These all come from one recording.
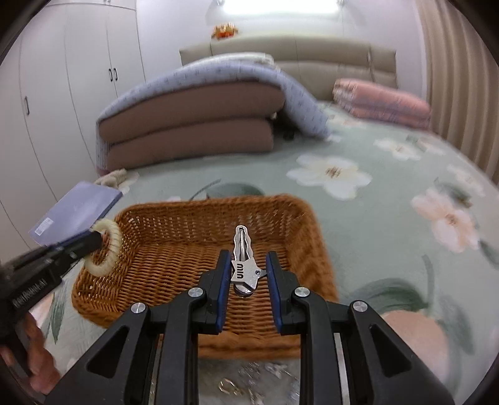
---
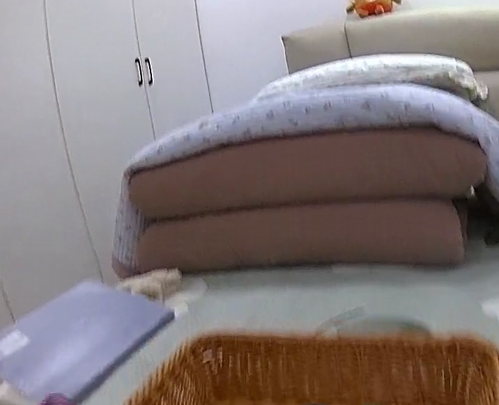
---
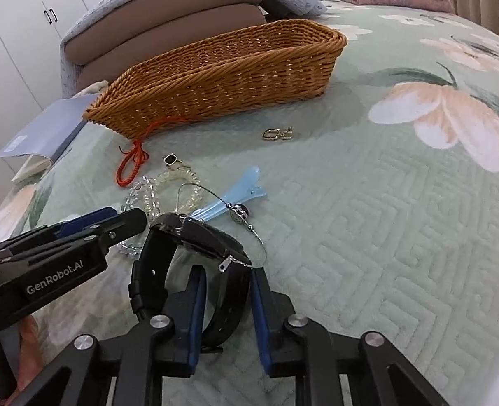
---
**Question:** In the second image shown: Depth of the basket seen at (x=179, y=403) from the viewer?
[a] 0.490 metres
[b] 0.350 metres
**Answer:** [b] 0.350 metres

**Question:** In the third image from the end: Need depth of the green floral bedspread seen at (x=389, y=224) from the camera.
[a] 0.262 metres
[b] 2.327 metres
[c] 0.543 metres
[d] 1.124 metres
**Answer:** [a] 0.262 metres

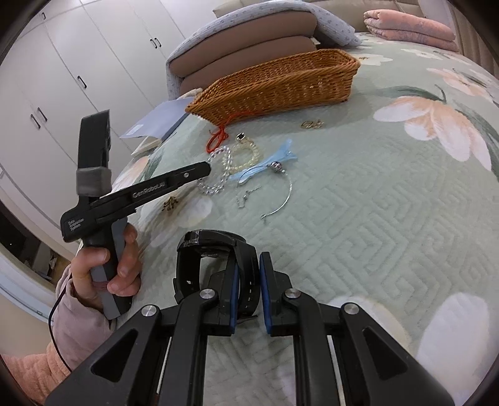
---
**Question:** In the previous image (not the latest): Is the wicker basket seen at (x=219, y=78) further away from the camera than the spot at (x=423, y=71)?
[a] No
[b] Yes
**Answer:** [a] No

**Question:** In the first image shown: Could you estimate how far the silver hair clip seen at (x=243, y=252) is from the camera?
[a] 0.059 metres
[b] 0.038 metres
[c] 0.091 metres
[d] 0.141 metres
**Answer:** [d] 0.141 metres

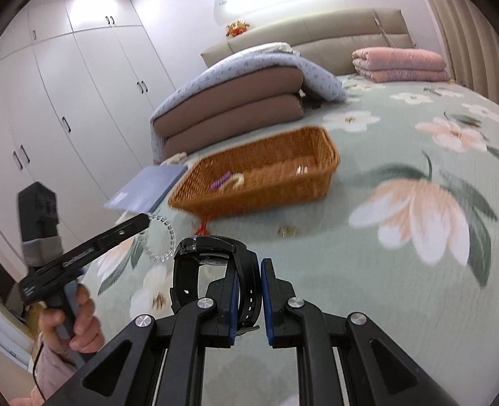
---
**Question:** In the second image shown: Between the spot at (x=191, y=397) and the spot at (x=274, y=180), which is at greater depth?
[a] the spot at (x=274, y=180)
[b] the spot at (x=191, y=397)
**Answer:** [a] the spot at (x=274, y=180)

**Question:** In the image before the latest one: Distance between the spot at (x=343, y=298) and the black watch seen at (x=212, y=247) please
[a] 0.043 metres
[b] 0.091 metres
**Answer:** [b] 0.091 metres

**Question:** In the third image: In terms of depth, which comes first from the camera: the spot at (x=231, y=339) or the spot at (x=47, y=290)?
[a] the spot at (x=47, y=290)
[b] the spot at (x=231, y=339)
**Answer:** [a] the spot at (x=47, y=290)

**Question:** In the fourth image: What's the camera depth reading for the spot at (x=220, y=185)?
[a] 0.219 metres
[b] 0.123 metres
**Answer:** [a] 0.219 metres

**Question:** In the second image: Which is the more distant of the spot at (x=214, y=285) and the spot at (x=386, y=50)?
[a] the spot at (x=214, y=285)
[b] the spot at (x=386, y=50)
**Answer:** [b] the spot at (x=386, y=50)

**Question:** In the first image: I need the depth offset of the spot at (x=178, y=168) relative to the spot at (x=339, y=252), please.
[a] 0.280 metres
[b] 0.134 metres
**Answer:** [a] 0.280 metres

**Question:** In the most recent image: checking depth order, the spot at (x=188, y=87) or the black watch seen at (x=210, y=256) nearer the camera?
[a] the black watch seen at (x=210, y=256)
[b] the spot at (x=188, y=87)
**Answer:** [a] the black watch seen at (x=210, y=256)

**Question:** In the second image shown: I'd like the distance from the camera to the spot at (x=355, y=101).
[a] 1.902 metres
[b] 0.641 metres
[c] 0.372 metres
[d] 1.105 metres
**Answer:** [b] 0.641 metres

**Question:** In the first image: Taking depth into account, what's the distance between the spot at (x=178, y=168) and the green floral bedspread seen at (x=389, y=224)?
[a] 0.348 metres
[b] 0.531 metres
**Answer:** [b] 0.531 metres

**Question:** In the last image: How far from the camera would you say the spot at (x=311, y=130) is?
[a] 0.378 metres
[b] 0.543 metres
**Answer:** [a] 0.378 metres

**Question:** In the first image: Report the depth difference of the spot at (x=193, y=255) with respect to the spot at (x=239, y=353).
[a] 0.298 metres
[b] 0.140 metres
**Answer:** [b] 0.140 metres

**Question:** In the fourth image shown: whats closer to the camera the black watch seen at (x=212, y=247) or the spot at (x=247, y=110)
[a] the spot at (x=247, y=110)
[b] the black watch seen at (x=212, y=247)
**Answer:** [b] the black watch seen at (x=212, y=247)

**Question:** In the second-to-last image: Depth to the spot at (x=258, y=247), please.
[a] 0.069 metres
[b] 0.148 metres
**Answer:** [b] 0.148 metres

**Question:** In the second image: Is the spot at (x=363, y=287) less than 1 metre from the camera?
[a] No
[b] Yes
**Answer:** [b] Yes

